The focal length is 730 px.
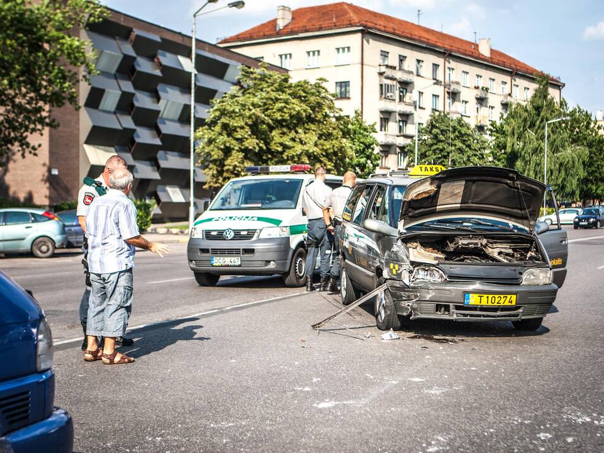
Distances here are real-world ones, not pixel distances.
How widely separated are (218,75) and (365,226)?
4812 centimetres

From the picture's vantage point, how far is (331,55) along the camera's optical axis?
2819 inches

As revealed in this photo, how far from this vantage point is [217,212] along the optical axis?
523 inches

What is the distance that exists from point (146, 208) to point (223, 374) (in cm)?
2978

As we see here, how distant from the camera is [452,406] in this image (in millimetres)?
5319

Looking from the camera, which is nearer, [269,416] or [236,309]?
[269,416]

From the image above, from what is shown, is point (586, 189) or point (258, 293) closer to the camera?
point (258, 293)

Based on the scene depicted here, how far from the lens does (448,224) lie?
8955 mm

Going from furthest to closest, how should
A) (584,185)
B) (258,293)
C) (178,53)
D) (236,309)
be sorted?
(584,185) > (178,53) > (258,293) > (236,309)

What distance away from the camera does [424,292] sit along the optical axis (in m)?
7.83

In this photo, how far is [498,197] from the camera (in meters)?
8.96

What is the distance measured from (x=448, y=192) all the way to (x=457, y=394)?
3635 millimetres

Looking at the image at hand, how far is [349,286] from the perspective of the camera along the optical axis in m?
10.7

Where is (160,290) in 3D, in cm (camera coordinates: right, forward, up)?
(-247, 1286, -113)

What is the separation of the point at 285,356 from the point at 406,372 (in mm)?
1275

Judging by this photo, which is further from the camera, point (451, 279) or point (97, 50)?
point (97, 50)

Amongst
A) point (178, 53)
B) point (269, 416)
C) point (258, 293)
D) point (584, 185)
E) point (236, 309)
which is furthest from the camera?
point (584, 185)

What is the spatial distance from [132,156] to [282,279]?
35.0 metres

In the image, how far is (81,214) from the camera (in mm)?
7262

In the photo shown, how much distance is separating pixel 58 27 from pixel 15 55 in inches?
81.4

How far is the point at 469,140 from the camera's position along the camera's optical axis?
73048mm

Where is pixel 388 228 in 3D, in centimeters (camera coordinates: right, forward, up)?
(104, 879, -2)

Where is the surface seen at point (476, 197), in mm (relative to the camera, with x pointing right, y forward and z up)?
(2139, 8966, 351)
